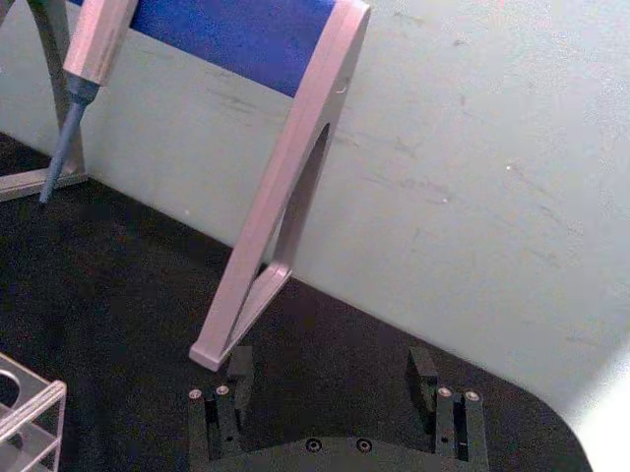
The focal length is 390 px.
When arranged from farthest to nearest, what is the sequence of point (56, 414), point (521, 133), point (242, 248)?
1. point (521, 133)
2. point (242, 248)
3. point (56, 414)

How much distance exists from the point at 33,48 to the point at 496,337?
0.626 meters

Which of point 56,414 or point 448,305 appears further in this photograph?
point 448,305

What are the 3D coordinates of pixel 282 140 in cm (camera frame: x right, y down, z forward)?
(-2.1, -6.5, 26.1)

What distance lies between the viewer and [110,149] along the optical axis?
468 mm

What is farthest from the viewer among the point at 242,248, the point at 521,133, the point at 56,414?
the point at 521,133

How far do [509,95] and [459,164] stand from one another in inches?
2.83

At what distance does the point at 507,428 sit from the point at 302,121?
335mm

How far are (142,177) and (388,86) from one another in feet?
1.008

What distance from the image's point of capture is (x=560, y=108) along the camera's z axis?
33.5 cm

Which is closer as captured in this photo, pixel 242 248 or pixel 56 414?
pixel 56 414

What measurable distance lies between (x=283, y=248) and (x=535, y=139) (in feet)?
0.850

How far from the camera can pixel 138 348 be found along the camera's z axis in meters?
0.291

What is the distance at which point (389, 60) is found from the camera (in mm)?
353

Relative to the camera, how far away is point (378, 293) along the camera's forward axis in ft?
1.432

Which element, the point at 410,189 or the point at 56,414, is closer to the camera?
the point at 56,414

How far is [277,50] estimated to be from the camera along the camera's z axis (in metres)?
0.260

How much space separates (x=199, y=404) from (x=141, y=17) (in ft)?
0.891

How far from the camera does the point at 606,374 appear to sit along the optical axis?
15.90 inches

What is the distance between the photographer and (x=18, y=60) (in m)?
0.465

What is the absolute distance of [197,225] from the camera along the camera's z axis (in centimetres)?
47.4

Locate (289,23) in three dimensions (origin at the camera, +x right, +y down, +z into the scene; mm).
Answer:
(-15, -142, 256)

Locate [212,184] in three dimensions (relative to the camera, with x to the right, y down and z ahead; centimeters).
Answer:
(-11.7, -6.0, 44.9)
